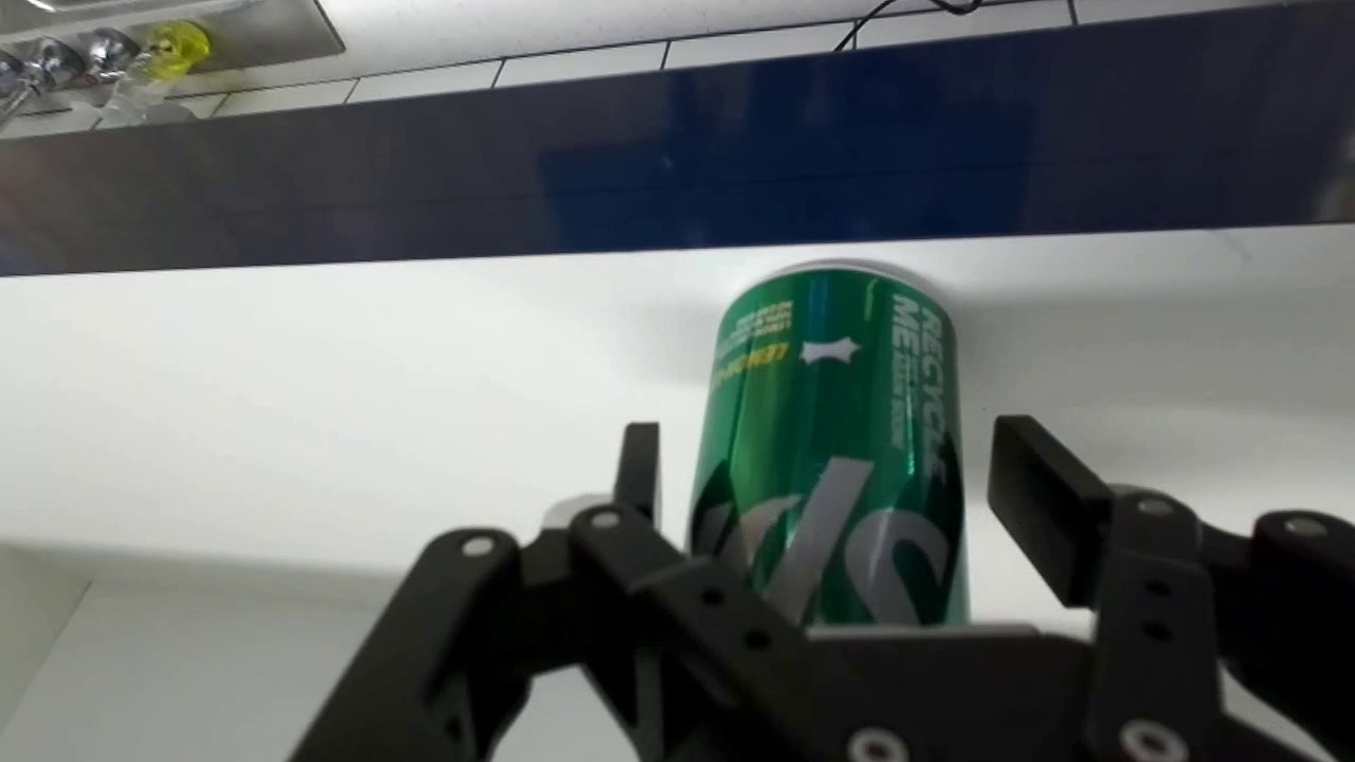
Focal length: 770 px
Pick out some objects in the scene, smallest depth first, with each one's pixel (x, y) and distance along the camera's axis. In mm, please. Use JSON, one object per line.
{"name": "green soda can", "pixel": [829, 477], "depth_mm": 142}
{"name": "yellow plastic knob", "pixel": [174, 48], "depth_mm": 939}

